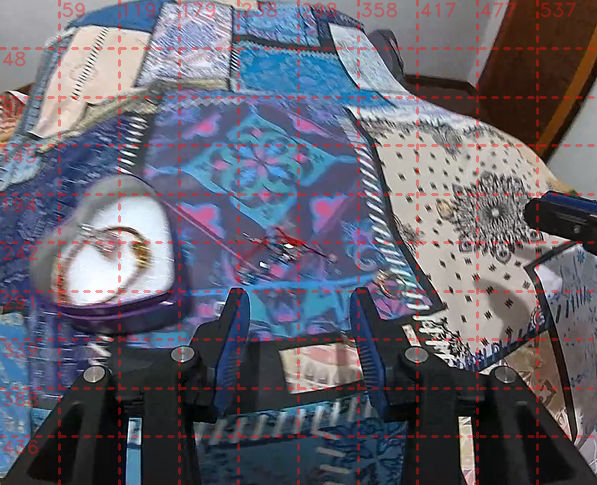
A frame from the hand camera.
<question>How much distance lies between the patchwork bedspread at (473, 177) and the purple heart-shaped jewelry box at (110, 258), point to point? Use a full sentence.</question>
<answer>The 3D distance between the patchwork bedspread at (473, 177) and the purple heart-shaped jewelry box at (110, 258) comes to 12.6 inches.</answer>
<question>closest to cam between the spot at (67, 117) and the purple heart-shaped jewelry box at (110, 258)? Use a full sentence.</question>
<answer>Of the spot at (67, 117) and the purple heart-shaped jewelry box at (110, 258), the camera is closer to the purple heart-shaped jewelry box at (110, 258).</answer>
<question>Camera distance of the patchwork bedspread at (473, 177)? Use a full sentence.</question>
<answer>From the lens, the patchwork bedspread at (473, 177) is about 10.8 inches away.</answer>
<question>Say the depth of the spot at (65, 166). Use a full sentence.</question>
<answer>Seen from the camera, the spot at (65, 166) lies at a depth of 7.7 inches.</answer>
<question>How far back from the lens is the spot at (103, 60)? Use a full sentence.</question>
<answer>From the viewpoint of this photo, the spot at (103, 60) is 15.3 inches away.</answer>
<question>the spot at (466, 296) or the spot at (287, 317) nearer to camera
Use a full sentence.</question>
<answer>Of the spot at (466, 296) and the spot at (287, 317), nearest the camera position is the spot at (287, 317).</answer>
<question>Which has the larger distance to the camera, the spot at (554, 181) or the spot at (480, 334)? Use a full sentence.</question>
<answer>Measured from the camera, the farther of the spot at (554, 181) and the spot at (480, 334) is the spot at (554, 181).</answer>
